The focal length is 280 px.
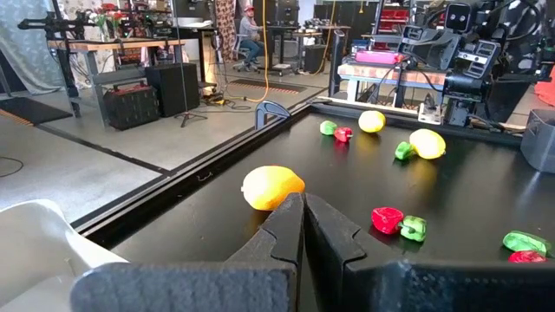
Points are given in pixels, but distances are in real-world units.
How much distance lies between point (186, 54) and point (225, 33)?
1.31 meters

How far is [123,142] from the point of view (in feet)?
8.68

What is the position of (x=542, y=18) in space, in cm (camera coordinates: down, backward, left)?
(-25.7, -51.3, -48.3)

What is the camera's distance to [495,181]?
0.45 metres

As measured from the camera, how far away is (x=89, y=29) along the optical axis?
3.06 meters

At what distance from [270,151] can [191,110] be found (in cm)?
331.5

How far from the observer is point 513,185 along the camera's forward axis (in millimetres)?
440

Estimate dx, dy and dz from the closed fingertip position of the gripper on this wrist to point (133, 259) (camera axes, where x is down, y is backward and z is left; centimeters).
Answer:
(8.5, -17.8, 16.1)

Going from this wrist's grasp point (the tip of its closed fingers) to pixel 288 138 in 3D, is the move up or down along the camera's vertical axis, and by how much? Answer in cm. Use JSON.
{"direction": "up", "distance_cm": 6.3}

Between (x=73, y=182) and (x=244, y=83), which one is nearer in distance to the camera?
(x=73, y=182)

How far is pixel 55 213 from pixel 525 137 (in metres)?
0.75

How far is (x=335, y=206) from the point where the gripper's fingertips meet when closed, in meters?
0.28

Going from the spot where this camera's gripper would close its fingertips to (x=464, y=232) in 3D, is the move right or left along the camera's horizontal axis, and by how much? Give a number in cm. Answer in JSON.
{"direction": "right", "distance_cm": 21.4}

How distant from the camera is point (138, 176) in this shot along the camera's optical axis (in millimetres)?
2090

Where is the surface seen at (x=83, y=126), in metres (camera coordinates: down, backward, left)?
(-0.353, -3.032, 2.130)

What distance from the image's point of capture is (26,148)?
8.105ft

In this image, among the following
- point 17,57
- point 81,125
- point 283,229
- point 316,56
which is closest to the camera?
point 283,229

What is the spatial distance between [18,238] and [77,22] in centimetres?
363.8

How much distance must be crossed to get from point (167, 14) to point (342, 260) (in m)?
4.26

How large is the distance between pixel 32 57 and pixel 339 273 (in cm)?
487.3

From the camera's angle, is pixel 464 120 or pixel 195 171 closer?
pixel 195 171

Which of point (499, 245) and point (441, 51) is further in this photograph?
point (441, 51)

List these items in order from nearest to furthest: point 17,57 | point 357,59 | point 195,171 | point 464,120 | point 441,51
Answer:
point 195,171 < point 441,51 < point 464,120 < point 357,59 < point 17,57

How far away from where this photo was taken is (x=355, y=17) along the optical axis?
4.79m

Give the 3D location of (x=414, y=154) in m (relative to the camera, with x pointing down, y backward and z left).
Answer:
(-0.007, -0.536, -0.259)

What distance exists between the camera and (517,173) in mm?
476

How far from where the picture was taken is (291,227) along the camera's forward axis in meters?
0.07
